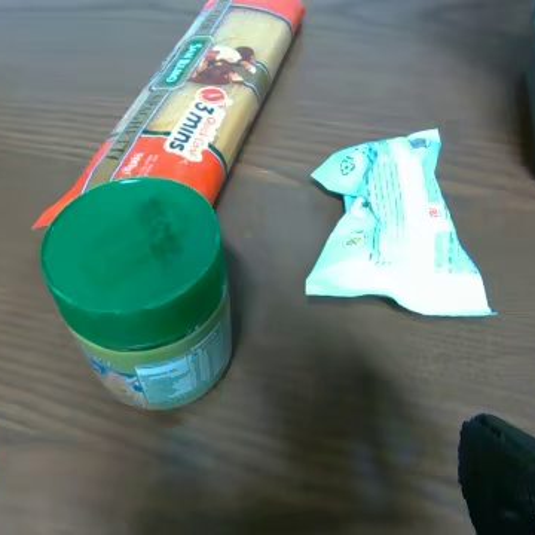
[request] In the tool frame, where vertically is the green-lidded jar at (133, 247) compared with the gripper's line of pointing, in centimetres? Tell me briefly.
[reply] Around 0.3 cm up, I think.
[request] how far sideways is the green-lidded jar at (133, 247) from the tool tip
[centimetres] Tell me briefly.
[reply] From here, 3.1 cm left.
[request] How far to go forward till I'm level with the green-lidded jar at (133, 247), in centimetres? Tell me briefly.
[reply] The green-lidded jar at (133, 247): 8.6 cm.
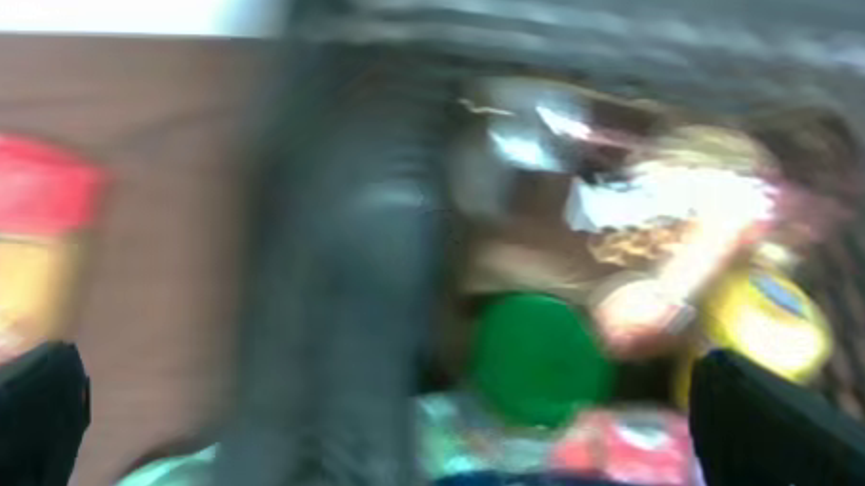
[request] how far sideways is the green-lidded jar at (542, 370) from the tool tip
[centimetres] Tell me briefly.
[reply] From here, 8.4 cm right.
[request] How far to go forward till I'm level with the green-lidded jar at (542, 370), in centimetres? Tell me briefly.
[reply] The green-lidded jar at (542, 370): 17.9 cm.
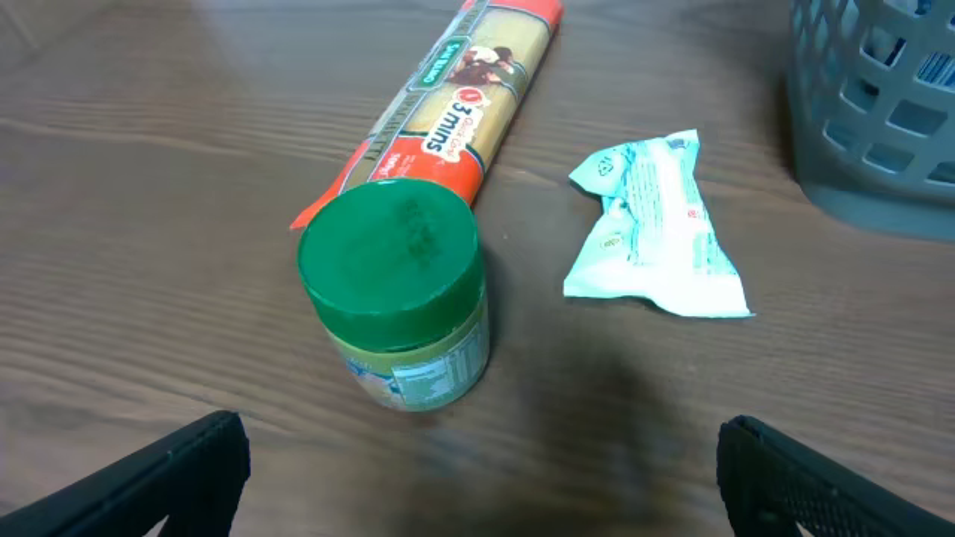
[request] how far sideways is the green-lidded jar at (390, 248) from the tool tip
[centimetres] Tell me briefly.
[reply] From here, 3.1 cm left.
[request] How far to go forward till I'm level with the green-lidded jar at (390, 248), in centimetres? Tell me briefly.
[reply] The green-lidded jar at (390, 248): 8.6 cm.
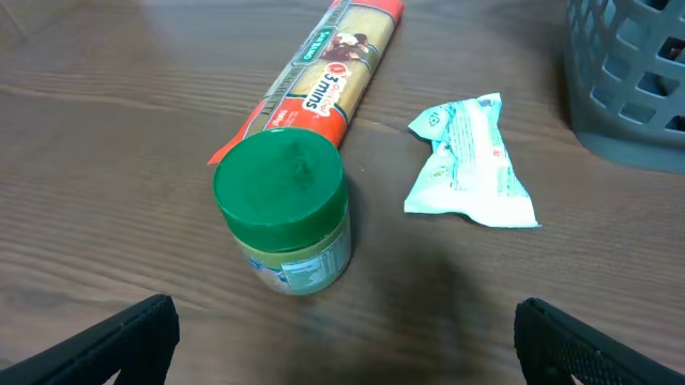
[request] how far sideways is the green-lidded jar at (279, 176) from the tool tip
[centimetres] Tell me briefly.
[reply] From here, 3.1 cm left.
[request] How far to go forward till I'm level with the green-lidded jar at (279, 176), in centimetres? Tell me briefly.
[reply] The green-lidded jar at (279, 176): 8.6 cm.
